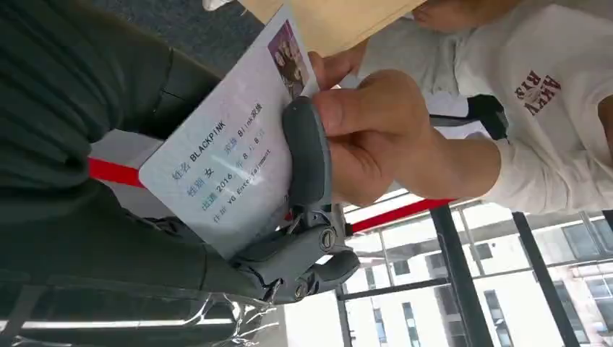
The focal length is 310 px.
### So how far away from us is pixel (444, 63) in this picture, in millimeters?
Roughly 785 mm from the viewpoint.

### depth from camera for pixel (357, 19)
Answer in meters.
0.553 m, roughly.

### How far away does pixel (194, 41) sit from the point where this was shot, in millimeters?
The depth is 1333 mm.

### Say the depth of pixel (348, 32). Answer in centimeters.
The camera is 57.6 cm from pixel (348, 32).

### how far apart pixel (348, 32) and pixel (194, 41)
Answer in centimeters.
approx 99.0 cm

